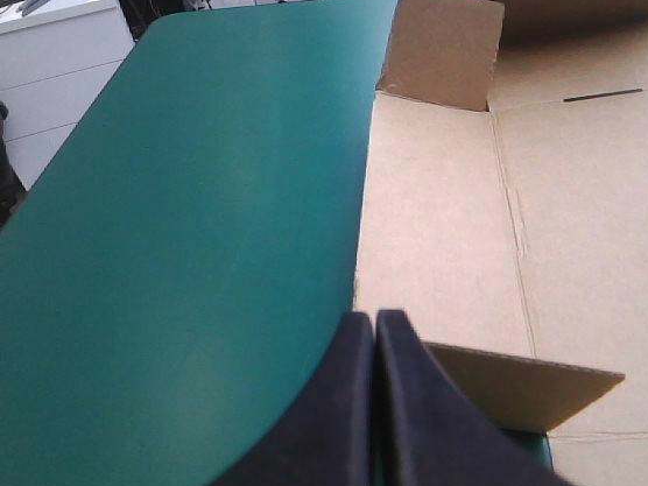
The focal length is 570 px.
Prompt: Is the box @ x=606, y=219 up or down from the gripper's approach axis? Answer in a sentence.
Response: It's down in the gripper's frame.

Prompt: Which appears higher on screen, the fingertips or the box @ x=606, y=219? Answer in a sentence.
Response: In the frame, the box @ x=606, y=219 appears higher than the fingertips.

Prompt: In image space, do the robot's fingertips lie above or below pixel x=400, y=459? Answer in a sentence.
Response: In the image, the robot's fingertips are above pixel x=400, y=459.

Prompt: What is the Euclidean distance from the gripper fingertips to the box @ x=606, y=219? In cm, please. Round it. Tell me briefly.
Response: Estimated at 29cm.

